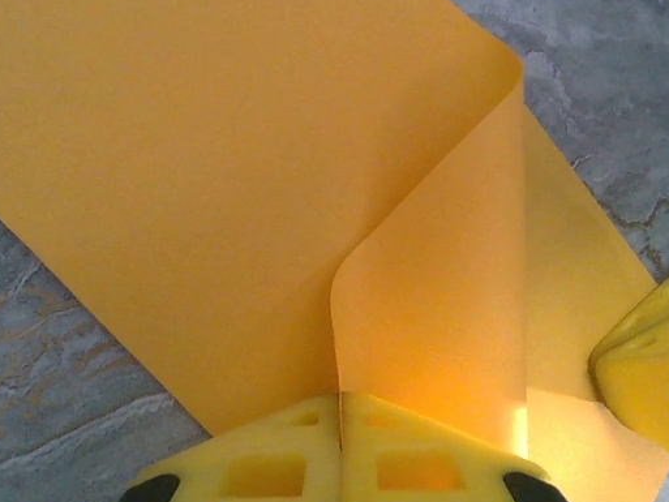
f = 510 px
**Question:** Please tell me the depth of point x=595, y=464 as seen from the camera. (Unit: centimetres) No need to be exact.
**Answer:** 12 cm

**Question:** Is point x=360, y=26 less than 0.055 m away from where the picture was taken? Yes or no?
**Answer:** no

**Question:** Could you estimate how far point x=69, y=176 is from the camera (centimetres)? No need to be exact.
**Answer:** 8 cm

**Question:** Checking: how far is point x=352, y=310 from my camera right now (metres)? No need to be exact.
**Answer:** 0.10 m

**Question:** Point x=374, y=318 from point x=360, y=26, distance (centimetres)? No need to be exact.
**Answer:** 6 cm

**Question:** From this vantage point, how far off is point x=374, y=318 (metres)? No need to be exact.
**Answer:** 0.10 m

